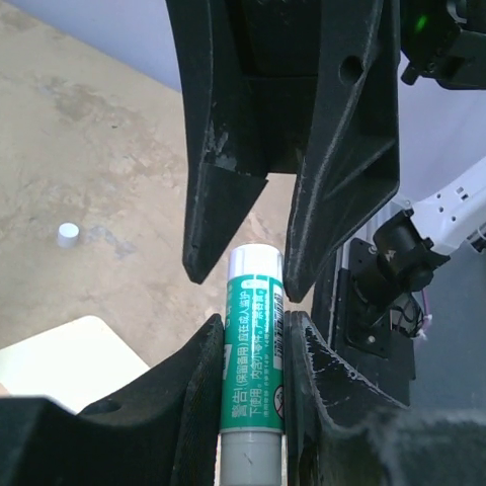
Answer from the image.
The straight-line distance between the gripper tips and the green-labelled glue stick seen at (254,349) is 2.1 centimeters.
